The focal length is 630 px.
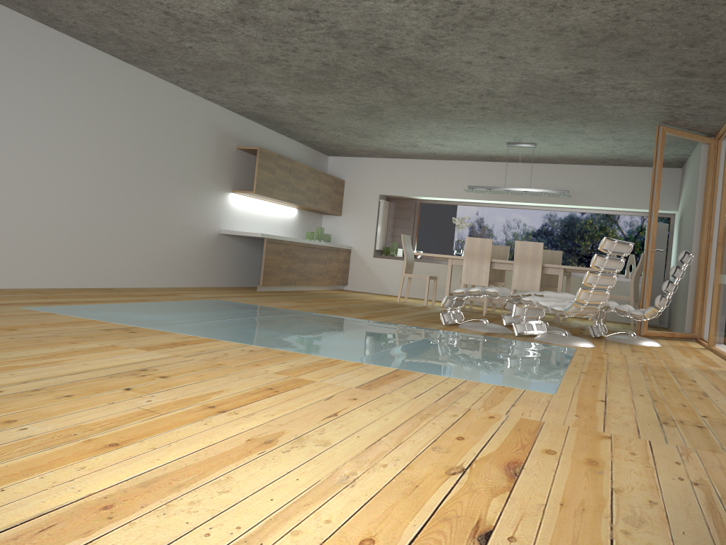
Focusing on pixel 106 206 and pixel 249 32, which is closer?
pixel 249 32

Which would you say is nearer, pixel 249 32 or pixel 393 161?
pixel 249 32

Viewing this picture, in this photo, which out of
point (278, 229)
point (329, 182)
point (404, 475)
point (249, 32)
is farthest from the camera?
point (329, 182)

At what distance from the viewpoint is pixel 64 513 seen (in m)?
1.27

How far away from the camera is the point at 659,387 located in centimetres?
369

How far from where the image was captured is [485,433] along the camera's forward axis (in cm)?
223

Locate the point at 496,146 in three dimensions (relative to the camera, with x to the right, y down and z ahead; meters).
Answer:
(1.99, -1.59, 9.35)

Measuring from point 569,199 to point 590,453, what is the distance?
8643 millimetres

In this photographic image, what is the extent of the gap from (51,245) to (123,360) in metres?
3.75

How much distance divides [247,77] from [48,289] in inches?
118

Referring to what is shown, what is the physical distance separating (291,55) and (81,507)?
17.3 feet

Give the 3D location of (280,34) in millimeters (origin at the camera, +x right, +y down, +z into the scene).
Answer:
(-717, -1901, 5454)

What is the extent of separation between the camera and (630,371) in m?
4.24

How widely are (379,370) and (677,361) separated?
306cm

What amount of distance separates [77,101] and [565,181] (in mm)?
7327

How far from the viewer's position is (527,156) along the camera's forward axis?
32.5 ft

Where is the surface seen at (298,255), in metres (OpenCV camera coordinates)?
(-0.98, 0.02, 9.60)

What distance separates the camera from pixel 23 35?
561 cm

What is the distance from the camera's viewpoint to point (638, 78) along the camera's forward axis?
5682 mm

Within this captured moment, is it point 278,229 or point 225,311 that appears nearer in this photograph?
point 225,311

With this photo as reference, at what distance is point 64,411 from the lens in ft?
6.55

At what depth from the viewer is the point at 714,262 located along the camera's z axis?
7.49m

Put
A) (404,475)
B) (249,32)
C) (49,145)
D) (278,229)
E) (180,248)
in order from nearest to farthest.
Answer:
1. (404,475)
2. (249,32)
3. (49,145)
4. (180,248)
5. (278,229)
